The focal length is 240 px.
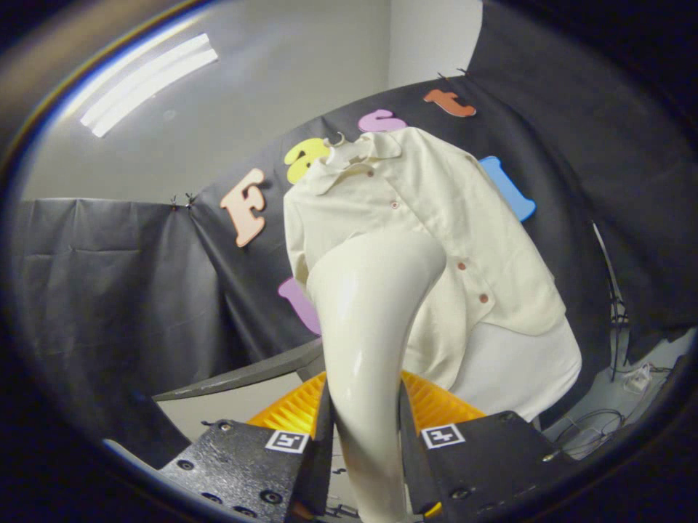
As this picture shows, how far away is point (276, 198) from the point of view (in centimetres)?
85.5

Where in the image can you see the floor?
(593, 421)

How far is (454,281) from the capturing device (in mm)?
359

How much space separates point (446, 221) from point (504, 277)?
157 millimetres

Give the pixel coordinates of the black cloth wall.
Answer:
(113,290)

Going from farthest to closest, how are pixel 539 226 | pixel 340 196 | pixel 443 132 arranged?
pixel 443 132, pixel 539 226, pixel 340 196

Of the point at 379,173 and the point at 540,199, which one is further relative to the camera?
the point at 540,199

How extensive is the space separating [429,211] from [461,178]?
121 millimetres

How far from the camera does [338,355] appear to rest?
110 mm

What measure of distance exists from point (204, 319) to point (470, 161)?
99.3cm

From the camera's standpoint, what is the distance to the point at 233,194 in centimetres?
91.1

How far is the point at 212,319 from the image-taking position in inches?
30.02

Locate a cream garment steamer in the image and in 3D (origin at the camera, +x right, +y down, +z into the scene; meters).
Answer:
(368, 319), at (0.009, 0.032, 0.111)

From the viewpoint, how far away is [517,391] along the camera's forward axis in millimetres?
255

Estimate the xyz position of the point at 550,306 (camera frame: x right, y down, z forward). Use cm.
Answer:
(34.3, 8.6, 29.4)

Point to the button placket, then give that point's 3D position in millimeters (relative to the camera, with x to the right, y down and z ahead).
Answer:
(462, 268), at (191, 12, 370)

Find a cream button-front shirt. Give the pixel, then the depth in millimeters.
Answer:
(477, 240), 381 millimeters

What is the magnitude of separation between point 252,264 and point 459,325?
2.433 ft

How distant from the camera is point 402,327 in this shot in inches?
4.40

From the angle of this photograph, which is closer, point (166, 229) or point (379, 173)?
point (379, 173)

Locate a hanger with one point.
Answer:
(342, 152)

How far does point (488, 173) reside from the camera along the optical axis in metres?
0.74

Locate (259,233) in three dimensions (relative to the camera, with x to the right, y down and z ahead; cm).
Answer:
(-33.8, -12.2, 85.0)
